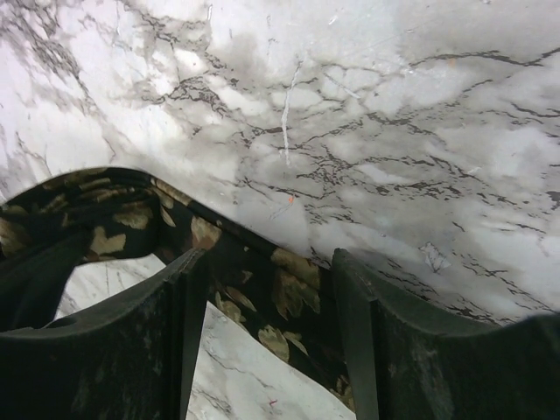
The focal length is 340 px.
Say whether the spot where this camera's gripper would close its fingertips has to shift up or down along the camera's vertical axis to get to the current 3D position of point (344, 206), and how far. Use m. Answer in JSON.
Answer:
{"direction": "up", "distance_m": 0.022}

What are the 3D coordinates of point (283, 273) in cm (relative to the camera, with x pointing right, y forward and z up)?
(0.1, 16.7, -3.0)

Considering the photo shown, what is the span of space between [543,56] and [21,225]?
212 millimetres

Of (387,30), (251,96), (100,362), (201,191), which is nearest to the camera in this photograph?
(100,362)

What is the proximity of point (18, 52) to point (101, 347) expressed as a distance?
32.0 centimetres

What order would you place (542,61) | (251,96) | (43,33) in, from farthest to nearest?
(43,33) > (251,96) > (542,61)

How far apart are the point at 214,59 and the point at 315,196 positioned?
0.272 feet

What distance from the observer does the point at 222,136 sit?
0.570 feet

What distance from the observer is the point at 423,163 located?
124 millimetres

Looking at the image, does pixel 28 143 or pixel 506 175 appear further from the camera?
pixel 28 143

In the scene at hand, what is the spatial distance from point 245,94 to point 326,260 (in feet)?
0.28

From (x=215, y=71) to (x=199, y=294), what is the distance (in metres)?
0.11

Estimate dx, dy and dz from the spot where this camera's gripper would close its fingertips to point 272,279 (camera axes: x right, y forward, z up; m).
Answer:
(0.001, 0.022, -0.014)

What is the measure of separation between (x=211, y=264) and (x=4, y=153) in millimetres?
297

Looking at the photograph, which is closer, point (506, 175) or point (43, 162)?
point (506, 175)

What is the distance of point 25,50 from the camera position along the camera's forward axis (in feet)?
0.88

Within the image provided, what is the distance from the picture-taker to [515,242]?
0.11 metres

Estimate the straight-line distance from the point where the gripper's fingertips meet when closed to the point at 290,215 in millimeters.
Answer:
24

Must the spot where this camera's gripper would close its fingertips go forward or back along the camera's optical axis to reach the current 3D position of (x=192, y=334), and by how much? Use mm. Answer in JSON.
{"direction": "back", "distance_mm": 30}

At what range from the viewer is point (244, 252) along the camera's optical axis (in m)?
0.18

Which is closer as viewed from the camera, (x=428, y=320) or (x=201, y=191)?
(x=428, y=320)

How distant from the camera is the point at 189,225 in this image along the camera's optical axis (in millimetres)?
198

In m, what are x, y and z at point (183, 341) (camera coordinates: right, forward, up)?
(-0.032, 0.109, -0.041)

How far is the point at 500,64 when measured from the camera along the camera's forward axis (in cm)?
10.4

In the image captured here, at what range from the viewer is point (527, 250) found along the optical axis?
0.11 metres

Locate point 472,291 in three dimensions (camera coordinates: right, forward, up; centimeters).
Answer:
(6.9, 12.4, -2.9)

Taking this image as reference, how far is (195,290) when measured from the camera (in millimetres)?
124
